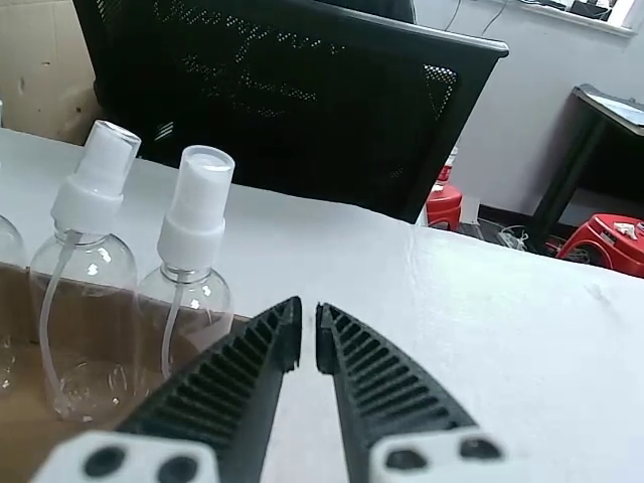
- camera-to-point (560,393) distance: 0.335 m
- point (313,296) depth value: 0.359 m
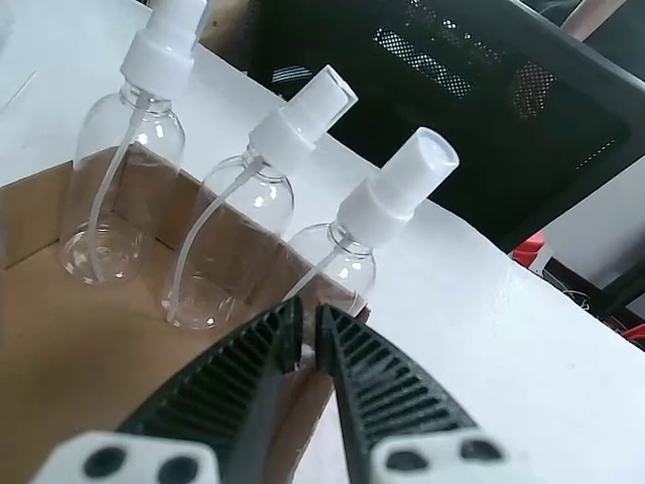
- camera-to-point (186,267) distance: 0.233 m
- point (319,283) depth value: 0.196 m
